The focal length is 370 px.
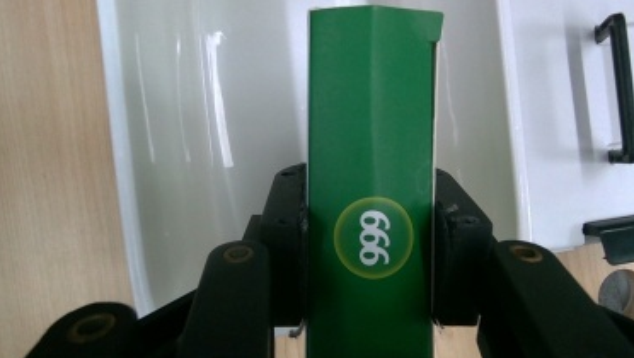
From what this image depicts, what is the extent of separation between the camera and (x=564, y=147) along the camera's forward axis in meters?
0.28

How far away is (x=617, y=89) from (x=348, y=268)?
0.27 metres

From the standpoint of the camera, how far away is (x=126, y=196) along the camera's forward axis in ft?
0.51

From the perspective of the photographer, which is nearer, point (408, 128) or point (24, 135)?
point (408, 128)

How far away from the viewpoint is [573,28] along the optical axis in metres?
0.28

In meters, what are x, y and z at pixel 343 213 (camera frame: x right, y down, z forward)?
(0.006, 0.008, 0.082)

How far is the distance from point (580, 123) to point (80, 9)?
385mm

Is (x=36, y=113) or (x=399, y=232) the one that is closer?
(x=399, y=232)

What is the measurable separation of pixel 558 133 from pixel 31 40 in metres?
0.40

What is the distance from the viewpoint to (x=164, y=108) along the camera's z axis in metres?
0.26

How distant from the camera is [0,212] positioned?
270 millimetres

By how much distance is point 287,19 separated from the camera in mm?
283

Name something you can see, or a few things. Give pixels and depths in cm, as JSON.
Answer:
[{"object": "black handle", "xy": [621, 91], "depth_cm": 24.4}, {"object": "small black clip", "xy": [633, 236], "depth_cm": 27.1}]

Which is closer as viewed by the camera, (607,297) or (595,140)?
(595,140)

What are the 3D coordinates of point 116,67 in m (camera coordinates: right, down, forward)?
(-0.083, -0.046, 0.156)

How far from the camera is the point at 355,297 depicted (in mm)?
83

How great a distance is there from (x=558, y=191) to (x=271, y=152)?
0.22m

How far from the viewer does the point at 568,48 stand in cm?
27.6
